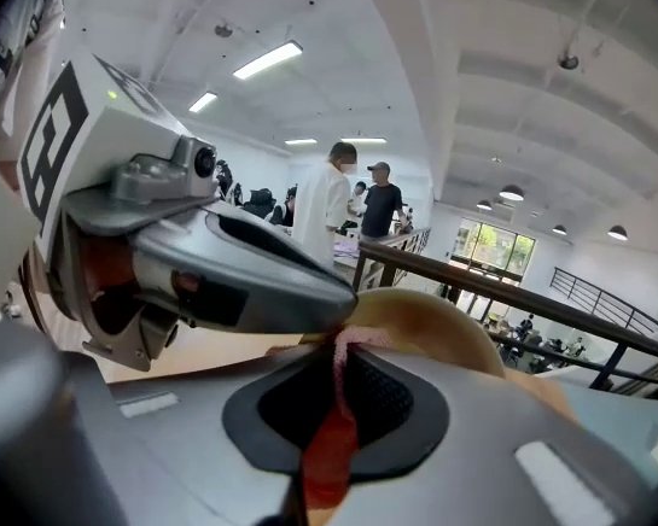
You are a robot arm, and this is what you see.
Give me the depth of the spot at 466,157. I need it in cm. About 412.0 centimeters
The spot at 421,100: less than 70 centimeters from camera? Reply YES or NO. NO
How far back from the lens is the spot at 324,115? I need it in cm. About 444.6 centimeters
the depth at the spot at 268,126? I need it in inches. About 208.3 inches
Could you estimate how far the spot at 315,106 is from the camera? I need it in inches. About 158.7 inches
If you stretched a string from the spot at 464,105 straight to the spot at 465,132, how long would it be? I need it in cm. About 98.7 centimeters
